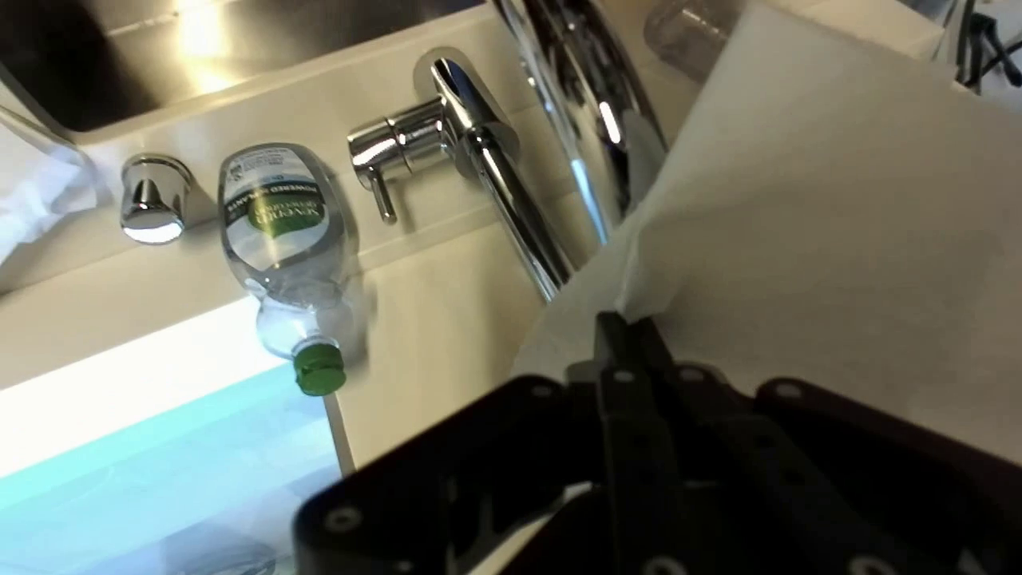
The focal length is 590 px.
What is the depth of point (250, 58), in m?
0.58
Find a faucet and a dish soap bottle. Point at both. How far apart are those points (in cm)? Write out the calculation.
Faucet: pixel (456, 128), depth ≈ 44.6 cm
Dish soap bottle: pixel (282, 220), depth ≈ 42.6 cm
Offset across the image ≈ 14.4 cm
Depth offset = 44.6 − 42.6 = 2.0 cm
Total distance = √(offset across the image² + depth offset²) = √(14.4² + 2.0²) = 14.5 cm
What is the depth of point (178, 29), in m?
0.55
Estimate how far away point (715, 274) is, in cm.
17.2
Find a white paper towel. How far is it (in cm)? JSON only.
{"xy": [814, 252], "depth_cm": 16.7}
